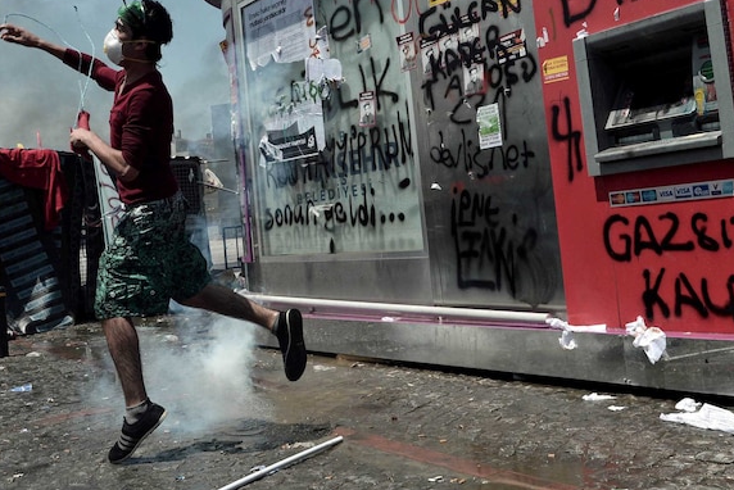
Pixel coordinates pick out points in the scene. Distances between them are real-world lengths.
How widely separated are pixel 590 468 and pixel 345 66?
11.7 feet

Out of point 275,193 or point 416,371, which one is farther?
point 275,193

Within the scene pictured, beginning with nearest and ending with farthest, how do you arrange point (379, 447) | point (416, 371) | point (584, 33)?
point (379, 447), point (584, 33), point (416, 371)

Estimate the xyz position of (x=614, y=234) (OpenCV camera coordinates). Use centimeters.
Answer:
(126, -6, 398)

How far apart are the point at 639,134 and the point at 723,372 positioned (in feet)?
3.88

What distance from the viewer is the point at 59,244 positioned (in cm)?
954

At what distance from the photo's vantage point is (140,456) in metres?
3.40

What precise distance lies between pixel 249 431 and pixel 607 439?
5.30 feet

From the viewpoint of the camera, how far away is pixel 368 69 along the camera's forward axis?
5359mm

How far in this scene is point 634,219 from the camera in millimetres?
3903

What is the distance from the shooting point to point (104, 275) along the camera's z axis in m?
3.35

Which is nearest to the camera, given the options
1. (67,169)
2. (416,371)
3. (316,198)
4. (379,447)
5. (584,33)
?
(379,447)

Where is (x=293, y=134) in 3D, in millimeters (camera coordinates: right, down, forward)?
(-603, -905, 6081)

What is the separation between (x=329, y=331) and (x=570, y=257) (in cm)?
194

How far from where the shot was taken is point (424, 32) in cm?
486

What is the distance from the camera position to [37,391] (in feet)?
16.9

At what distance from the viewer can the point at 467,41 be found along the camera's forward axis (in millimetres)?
4582

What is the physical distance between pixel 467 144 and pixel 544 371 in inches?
55.7

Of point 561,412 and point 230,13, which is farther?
point 230,13

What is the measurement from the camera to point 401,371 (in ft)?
16.0

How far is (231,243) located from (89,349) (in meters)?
7.31

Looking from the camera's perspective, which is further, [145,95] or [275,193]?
[275,193]

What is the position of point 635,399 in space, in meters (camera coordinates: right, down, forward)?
(1.28, 0.74, 3.78)
